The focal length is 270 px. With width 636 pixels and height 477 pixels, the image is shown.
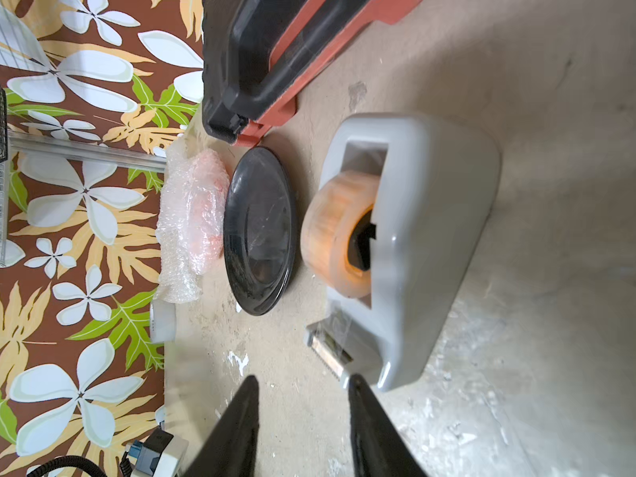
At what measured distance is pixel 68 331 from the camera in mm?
651

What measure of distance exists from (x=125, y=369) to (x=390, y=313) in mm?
897

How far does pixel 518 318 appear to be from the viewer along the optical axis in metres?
0.110

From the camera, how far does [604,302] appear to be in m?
0.093

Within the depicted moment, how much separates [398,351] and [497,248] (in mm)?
58

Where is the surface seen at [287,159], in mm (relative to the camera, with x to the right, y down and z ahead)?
(-28, -67, 242)

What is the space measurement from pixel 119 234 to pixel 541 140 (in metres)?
0.919

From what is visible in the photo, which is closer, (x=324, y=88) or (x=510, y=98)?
(x=510, y=98)

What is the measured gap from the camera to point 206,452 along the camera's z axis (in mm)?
61

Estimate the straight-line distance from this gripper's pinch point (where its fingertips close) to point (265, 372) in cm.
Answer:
19.6

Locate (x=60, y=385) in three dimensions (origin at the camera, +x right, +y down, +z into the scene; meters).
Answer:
(-0.651, 0.345, 0.630)

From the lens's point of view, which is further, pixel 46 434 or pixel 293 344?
pixel 46 434

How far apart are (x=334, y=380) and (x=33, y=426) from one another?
2.843 feet

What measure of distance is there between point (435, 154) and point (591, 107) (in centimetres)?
5.4

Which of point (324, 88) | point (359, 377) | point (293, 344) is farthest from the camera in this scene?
point (293, 344)

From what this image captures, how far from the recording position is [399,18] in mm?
147

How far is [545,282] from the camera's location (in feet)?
0.341

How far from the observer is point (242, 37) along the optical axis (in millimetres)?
194

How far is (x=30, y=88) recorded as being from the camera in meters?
0.463

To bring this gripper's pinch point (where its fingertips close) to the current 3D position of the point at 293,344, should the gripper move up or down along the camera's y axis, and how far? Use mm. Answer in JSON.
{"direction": "down", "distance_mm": 35}

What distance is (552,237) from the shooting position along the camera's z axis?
0.103 meters

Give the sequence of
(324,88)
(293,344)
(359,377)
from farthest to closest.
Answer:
(293,344)
(324,88)
(359,377)

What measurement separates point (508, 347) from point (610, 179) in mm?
64

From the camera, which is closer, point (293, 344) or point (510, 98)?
point (510, 98)

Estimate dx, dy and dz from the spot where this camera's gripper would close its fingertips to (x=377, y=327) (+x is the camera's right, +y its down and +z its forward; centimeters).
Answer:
(3.3, -1.3, 2.8)

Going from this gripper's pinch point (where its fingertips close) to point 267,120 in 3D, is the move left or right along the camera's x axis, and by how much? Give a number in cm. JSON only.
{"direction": "left", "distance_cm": 3.8}

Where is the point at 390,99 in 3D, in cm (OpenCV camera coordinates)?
(4.1, -7.5, 15.7)
